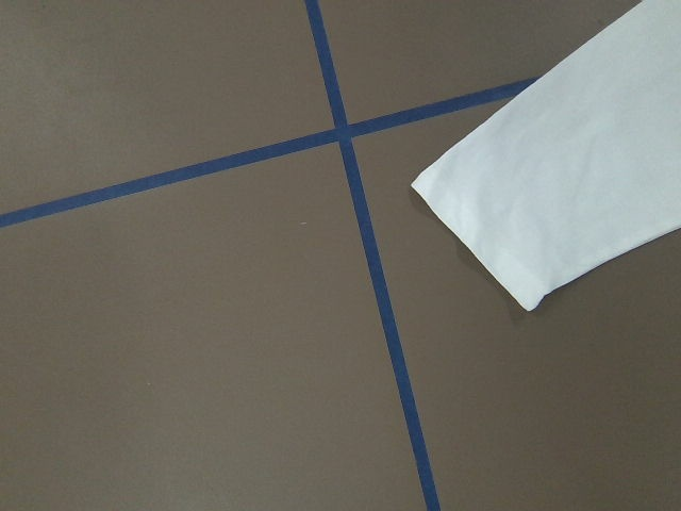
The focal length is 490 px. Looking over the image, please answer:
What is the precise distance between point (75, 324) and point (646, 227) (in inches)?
17.40

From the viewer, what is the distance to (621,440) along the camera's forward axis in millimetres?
362

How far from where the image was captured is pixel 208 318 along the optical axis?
38.5 centimetres

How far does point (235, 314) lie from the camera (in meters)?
0.384

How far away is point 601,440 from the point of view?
1.193ft

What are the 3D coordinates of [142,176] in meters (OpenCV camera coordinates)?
(-0.157, -0.065, 0.390)

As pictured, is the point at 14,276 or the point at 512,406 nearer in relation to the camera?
the point at 512,406

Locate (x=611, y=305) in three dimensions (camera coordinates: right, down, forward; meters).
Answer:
(0.199, 0.034, 0.364)

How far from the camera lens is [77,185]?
1.291ft

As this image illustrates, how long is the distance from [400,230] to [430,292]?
52mm

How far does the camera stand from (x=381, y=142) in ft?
1.237

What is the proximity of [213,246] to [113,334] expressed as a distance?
0.106 metres

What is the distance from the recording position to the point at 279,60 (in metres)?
0.383

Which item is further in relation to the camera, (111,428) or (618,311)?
(111,428)

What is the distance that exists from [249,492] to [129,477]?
0.097 metres

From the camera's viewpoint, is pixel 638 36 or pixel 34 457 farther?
pixel 34 457

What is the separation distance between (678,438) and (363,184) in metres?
0.297

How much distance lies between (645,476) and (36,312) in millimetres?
482

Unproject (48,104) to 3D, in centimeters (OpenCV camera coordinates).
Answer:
(-23.5, -12.3, 39.6)

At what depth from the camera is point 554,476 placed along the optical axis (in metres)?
0.366

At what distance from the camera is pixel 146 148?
0.390 metres
